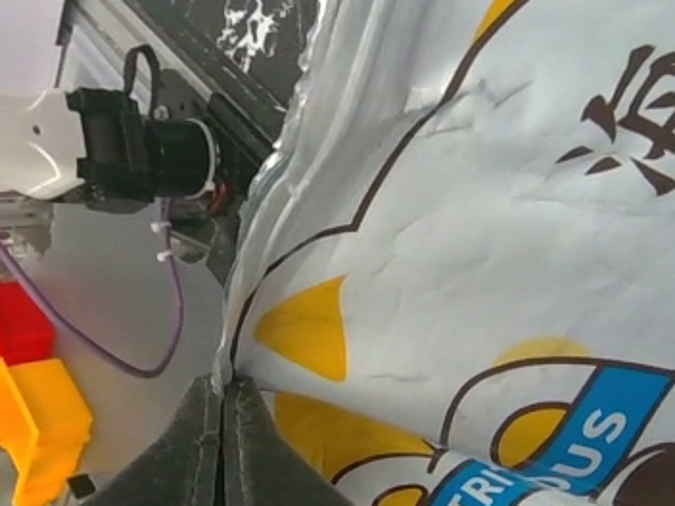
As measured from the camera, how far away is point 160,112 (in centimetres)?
66.4

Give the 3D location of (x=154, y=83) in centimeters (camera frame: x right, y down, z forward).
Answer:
(-16.0, -14.8, 64.8)

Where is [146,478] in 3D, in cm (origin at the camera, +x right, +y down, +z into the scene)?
(-2.3, 2.7, 8.8)

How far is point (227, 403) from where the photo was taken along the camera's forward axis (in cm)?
12.3

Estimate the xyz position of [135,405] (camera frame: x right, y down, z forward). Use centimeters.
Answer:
(-21.2, 16.0, 76.3)

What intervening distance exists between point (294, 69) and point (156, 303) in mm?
284

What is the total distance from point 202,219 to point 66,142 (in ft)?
0.532

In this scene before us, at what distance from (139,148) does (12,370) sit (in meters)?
0.429

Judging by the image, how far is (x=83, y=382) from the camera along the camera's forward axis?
85.3cm

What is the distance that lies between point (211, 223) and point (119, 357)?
239 millimetres

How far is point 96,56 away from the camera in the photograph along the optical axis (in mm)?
768

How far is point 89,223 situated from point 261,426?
74.6 centimetres

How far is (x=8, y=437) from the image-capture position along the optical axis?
34.07 inches

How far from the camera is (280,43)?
555 mm

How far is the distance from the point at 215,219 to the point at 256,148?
7.8 cm

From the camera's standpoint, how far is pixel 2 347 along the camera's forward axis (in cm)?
85.0

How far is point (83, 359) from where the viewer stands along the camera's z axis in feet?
2.780

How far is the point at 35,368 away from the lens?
0.854 metres
